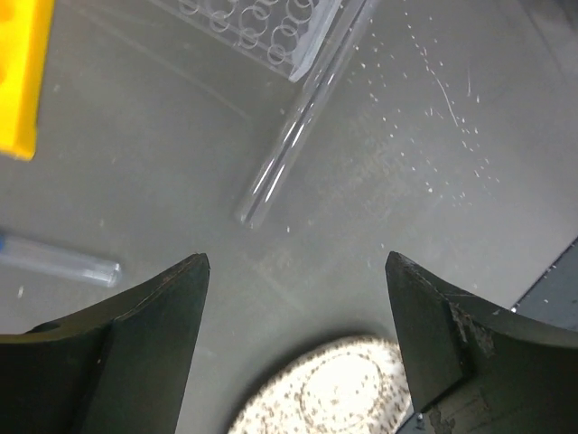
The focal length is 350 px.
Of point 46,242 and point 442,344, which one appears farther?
point 46,242

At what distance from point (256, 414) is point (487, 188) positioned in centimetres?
24.4

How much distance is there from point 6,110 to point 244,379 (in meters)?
0.220

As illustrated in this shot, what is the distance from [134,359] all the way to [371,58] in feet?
0.747

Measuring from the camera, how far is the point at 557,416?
2.15 inches

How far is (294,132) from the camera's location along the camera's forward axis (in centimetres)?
23.4

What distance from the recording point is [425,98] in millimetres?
251

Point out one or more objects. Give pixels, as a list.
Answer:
- loose glass tube [291,145]

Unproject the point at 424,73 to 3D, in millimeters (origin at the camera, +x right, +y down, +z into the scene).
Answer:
(93, -102, 248)

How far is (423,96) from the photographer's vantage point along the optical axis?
0.821ft

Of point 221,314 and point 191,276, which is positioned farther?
point 221,314

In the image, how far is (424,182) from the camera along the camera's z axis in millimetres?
262

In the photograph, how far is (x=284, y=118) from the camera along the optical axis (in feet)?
0.757

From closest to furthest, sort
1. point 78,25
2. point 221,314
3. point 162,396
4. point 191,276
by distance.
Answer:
point 162,396, point 191,276, point 78,25, point 221,314

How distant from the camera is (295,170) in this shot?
0.238 meters

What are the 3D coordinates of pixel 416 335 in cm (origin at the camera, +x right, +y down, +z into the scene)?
(3.8, 3.7, 10.9)

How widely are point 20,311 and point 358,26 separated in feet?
0.916

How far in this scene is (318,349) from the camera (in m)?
0.254
